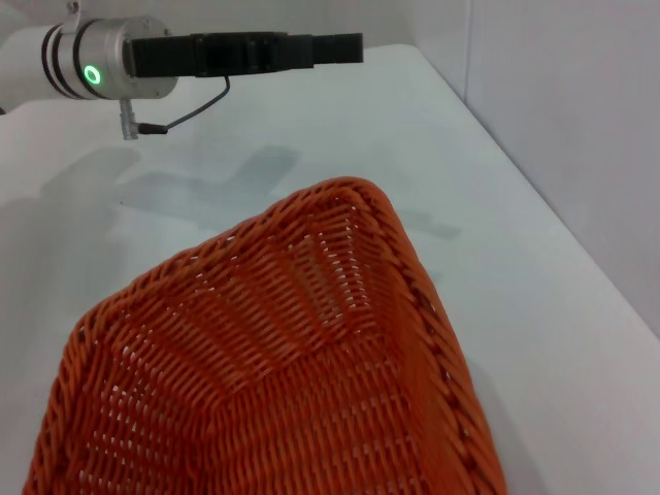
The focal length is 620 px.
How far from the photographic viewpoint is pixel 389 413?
38.6cm

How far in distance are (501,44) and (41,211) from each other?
46.1cm

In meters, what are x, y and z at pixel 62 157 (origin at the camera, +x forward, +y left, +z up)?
(0.678, 0.295, 0.099)

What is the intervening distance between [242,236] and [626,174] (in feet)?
0.863

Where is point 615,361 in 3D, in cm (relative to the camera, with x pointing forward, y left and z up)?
(42.0, -18.5, -7.5)

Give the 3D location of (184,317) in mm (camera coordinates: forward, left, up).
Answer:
(387, 94, -42)

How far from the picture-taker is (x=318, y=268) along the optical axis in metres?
0.409

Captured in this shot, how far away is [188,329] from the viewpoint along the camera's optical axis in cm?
39.2

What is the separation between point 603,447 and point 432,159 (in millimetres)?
333

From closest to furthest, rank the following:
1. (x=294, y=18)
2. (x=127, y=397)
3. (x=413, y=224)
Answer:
(x=127, y=397) < (x=413, y=224) < (x=294, y=18)

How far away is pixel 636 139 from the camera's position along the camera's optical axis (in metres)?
0.410

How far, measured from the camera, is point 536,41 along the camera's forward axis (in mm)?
520

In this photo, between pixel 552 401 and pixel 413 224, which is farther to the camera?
pixel 413 224

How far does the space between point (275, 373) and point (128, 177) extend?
313 millimetres

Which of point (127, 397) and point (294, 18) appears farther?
point (294, 18)

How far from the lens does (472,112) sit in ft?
2.298

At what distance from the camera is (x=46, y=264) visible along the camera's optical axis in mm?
538

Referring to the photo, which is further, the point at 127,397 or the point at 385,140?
the point at 385,140

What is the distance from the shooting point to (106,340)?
1.165ft

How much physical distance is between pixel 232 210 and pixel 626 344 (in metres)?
0.347

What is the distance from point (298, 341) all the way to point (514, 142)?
309 millimetres

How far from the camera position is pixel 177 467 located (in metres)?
0.372

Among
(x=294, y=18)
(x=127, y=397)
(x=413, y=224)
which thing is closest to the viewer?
(x=127, y=397)
